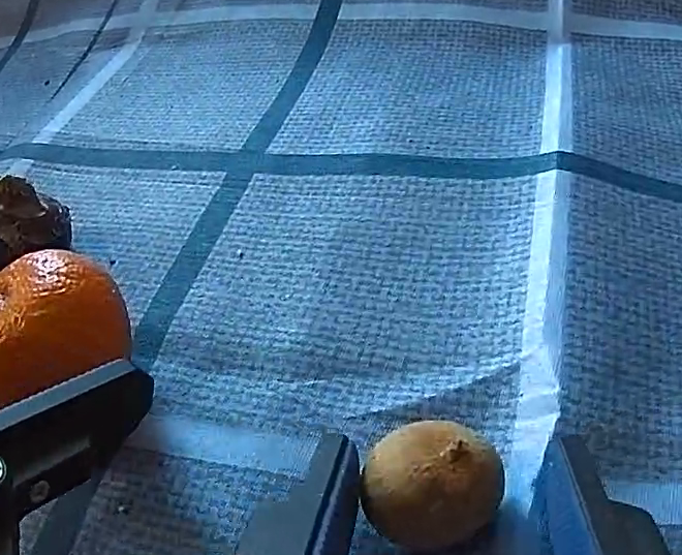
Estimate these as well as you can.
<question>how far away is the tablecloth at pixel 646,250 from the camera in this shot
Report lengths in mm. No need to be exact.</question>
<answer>about 158 mm</answer>
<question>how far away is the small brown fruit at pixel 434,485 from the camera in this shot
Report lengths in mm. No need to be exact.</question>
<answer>about 105 mm</answer>
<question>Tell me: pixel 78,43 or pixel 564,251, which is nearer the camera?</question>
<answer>pixel 564,251</answer>
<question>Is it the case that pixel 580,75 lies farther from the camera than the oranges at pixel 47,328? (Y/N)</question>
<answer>Y</answer>
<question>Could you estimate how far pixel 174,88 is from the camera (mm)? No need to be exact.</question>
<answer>about 268 mm</answer>
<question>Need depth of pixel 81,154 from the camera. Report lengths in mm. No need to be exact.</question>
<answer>about 242 mm</answer>
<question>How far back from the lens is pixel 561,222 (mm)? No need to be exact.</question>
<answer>about 163 mm</answer>
